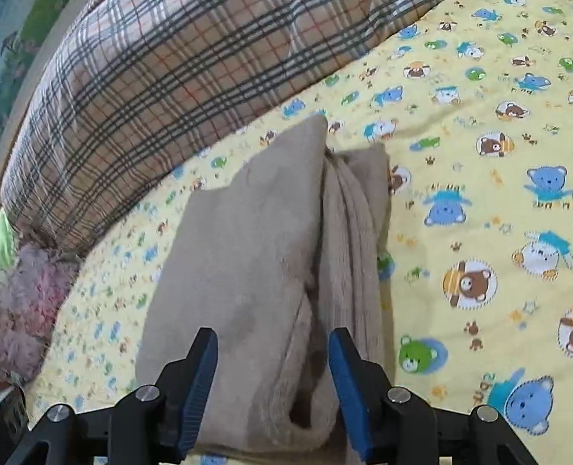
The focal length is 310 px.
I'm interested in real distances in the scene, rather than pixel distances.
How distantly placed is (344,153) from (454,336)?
182 millimetres

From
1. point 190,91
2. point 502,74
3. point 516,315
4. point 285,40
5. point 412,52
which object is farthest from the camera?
point 190,91

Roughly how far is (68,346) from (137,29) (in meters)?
0.606

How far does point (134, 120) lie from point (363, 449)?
0.549 metres

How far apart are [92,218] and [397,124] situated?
2.113 feet

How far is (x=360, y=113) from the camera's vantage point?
30.8 cm

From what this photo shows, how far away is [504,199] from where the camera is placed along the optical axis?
16.0cm

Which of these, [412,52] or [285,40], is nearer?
[412,52]

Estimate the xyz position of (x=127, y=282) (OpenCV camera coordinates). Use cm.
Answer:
(-25.2, 7.7, 44.4)

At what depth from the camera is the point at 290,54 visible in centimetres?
39.0

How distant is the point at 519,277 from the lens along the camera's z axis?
12.7cm

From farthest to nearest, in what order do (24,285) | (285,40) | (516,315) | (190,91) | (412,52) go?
(24,285)
(190,91)
(285,40)
(412,52)
(516,315)

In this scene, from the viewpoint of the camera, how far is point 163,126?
1.572 feet

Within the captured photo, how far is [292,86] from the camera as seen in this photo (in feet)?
1.379

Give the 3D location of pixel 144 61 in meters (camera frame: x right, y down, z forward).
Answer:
(-0.211, -0.267, 0.386)

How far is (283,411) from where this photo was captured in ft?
0.400

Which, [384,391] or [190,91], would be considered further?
[190,91]

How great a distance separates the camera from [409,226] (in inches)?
7.84

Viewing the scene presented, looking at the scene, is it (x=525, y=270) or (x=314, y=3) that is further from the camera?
(x=314, y=3)

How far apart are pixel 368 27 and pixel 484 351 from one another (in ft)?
1.364

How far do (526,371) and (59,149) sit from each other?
709 millimetres

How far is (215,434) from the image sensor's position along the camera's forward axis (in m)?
0.149

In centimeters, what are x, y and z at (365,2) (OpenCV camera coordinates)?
(11.2, -32.0, 33.2)
